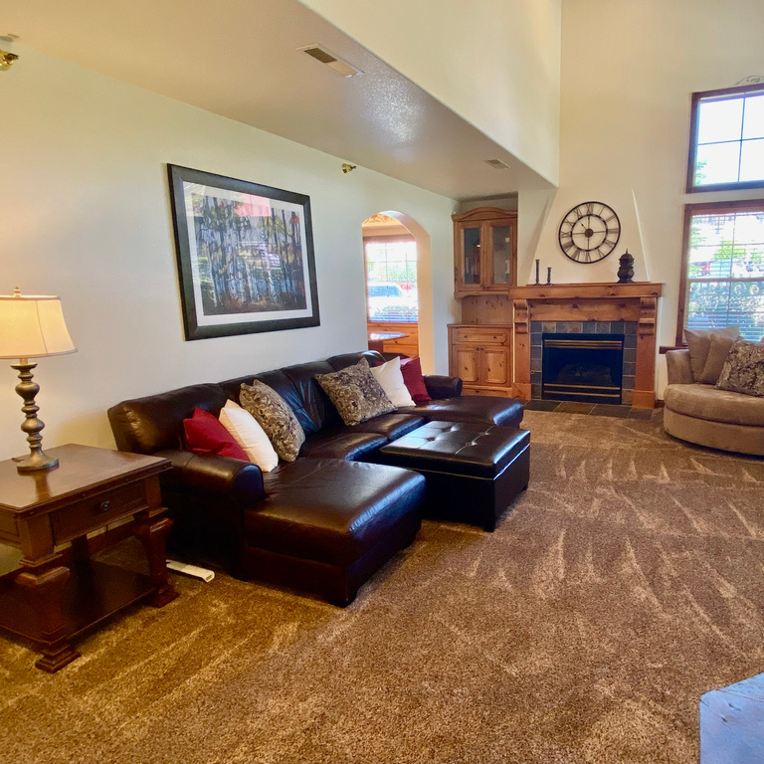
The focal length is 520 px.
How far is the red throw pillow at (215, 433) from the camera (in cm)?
261.9
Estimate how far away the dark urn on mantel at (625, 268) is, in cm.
566.0
